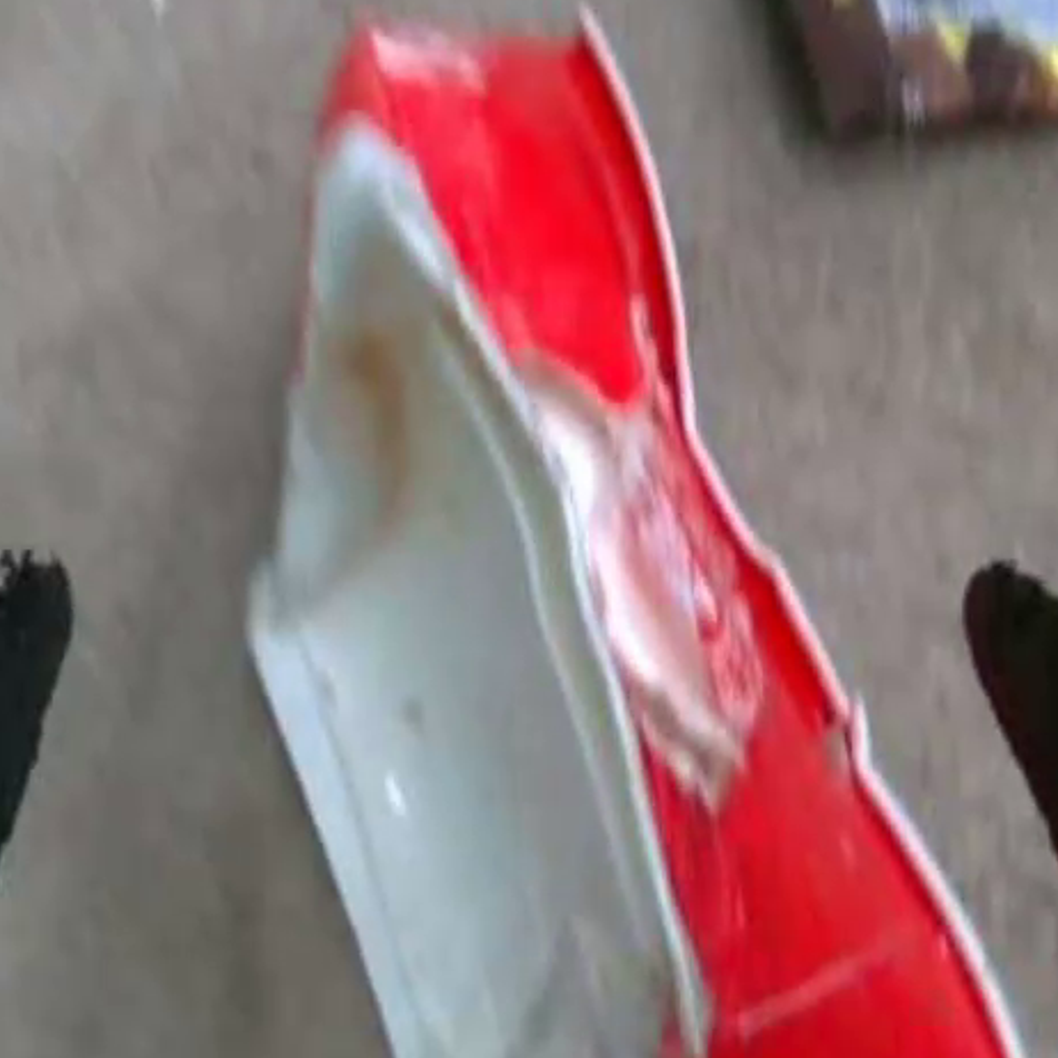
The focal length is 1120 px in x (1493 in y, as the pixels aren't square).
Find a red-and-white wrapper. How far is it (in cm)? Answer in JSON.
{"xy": [630, 740], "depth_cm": 14.7}
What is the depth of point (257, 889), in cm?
19.1
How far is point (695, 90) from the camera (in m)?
0.256
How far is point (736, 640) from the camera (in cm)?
17.1
